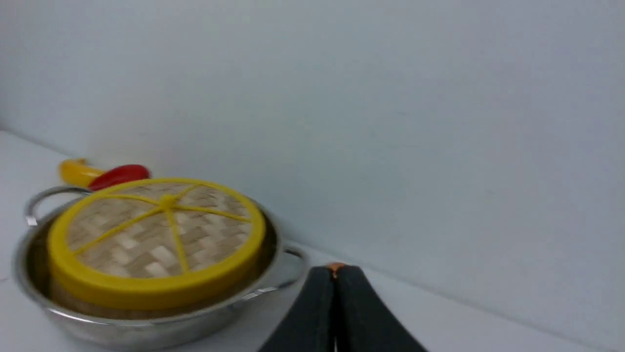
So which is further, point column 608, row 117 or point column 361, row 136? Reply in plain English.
Point column 361, row 136 is deeper.
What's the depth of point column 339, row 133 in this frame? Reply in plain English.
I'd say 22.9 inches.
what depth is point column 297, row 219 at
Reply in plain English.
26.0 inches, roughly.
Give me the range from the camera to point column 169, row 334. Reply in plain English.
Its depth is about 16.9 inches.
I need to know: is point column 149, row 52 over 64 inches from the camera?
nope
